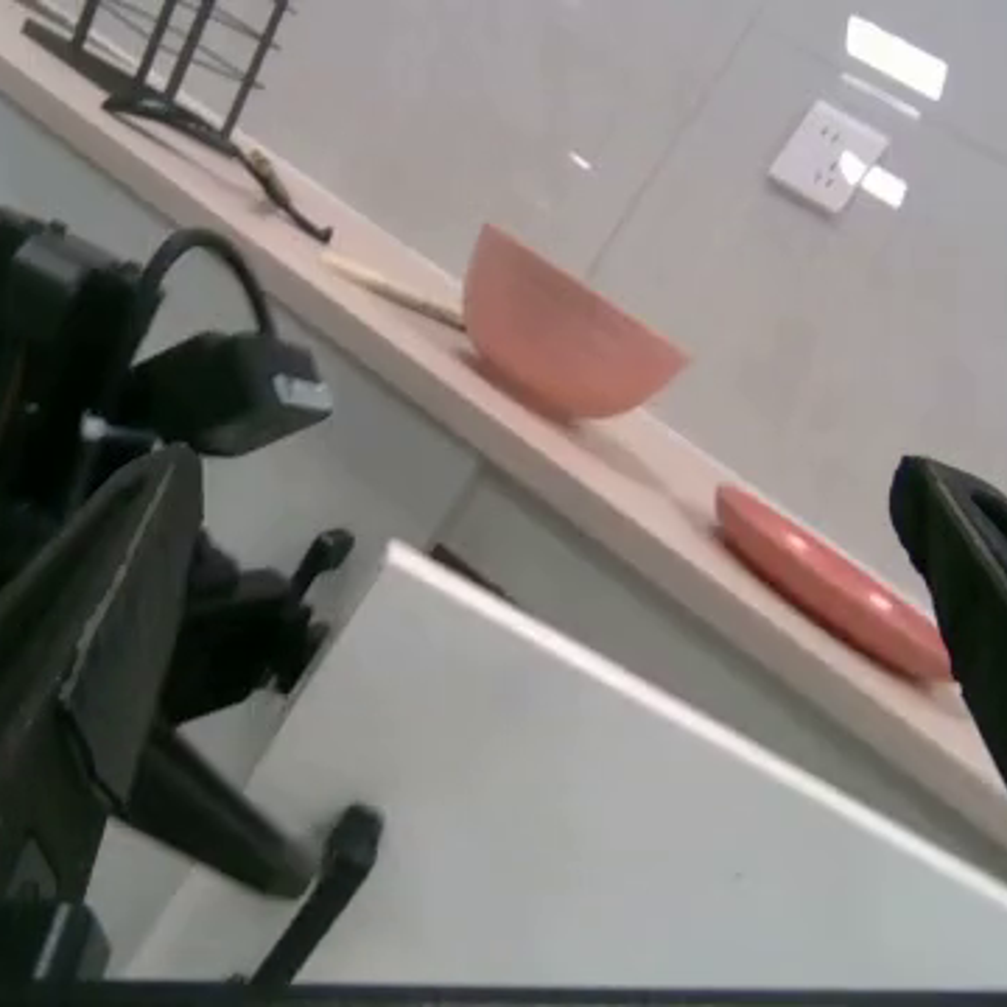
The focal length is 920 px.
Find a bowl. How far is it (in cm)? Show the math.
Position in the image: (574, 353)
Edges: (465, 284), (642, 402)
Span in the image = √((642 − 465)² + (402 − 284)²) = 213 px
Physical span ≈ 12.4 cm
Distance from the camera = focal length × physical span / span in the image = 920 × 12.4 / 213 = 53.6 cm
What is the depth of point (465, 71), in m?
1.05
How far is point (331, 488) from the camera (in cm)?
49.3
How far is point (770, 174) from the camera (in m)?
0.93
